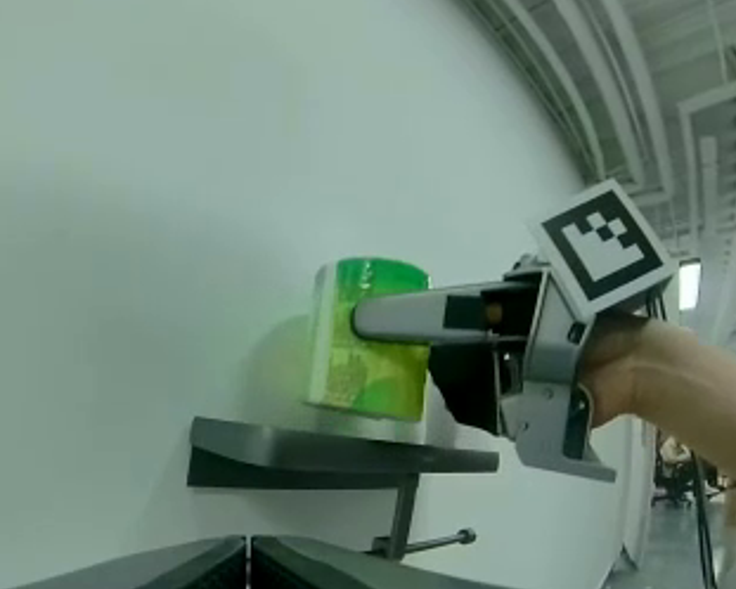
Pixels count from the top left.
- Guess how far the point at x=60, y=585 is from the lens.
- I'd say 0.040 m.
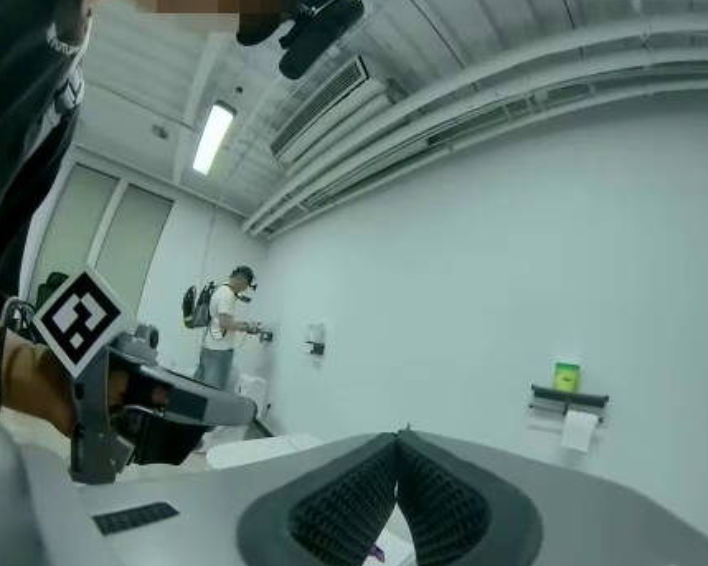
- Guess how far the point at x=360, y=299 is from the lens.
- I'd say 1.876 m.
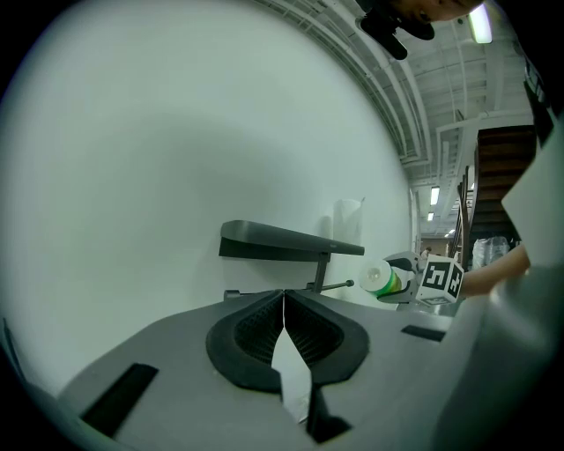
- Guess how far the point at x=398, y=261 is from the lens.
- I'd say 0.275 m.
